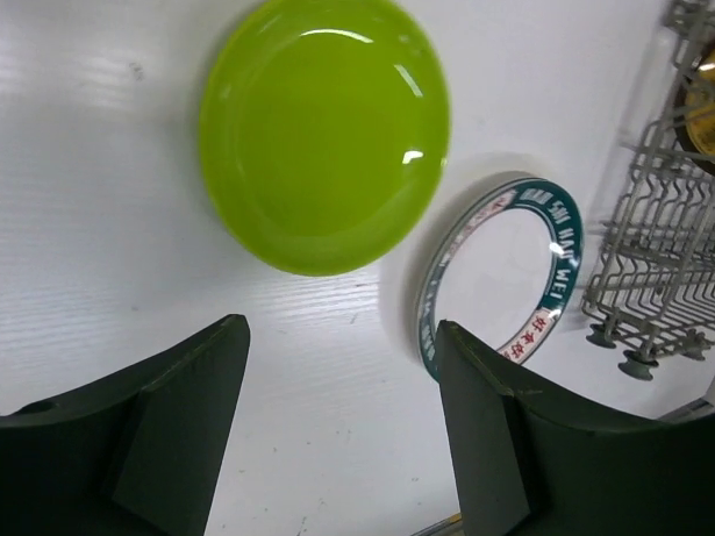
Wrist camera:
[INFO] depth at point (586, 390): 55.9 centimetres
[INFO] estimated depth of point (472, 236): 33.5 centimetres
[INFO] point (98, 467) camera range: 6.6 centimetres
